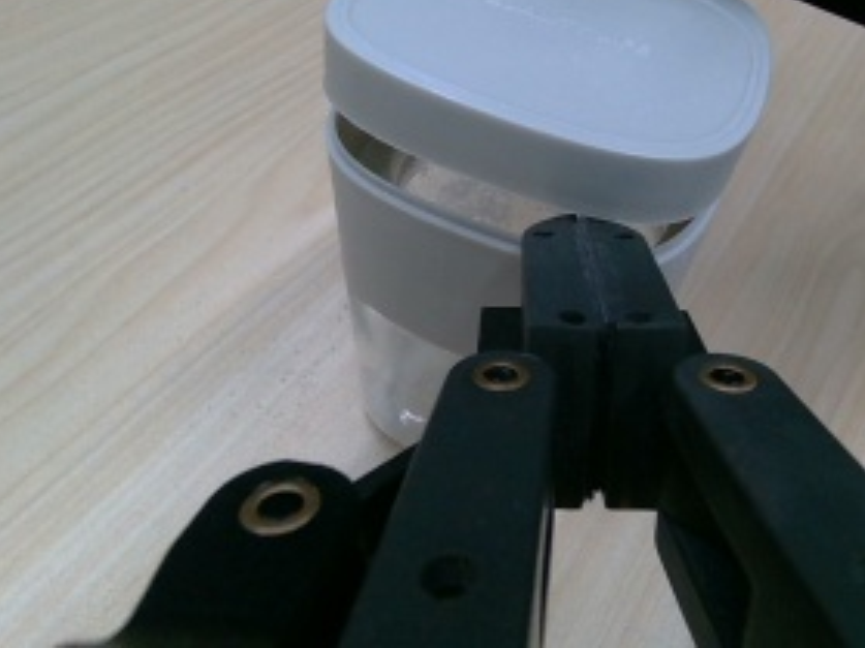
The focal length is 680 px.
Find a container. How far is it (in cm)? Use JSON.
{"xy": [550, 66], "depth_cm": 12.6}
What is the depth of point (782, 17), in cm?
38.1
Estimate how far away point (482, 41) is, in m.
0.13
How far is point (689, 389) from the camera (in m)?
0.07
